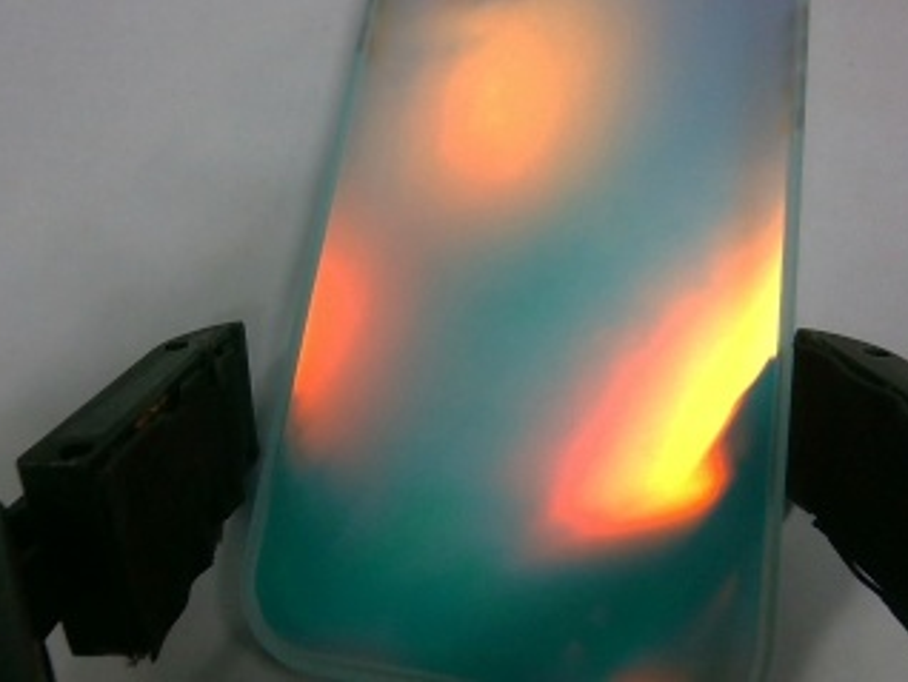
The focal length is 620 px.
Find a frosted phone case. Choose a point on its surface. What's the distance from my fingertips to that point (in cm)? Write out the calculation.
Where the fingertips would meet: pixel (509, 381), depth ≈ 11.4 cm
Frosted phone case: pixel (512, 529), depth ≈ 8.7 cm
Ahead = object depth - fingertip depth = 8.7 - 11.4 = -2.7 cm
Right of the fingertips ≈ -0.2 cm
Down from the fingertips ≈ 1.9 cm
Total distance = √(ahead² + right² + down²) = √((-2.7)² + (-0.2)² + 1.9²) = 3.3 cm
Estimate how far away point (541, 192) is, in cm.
10.7
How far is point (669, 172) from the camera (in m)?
0.11
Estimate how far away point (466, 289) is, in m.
0.10
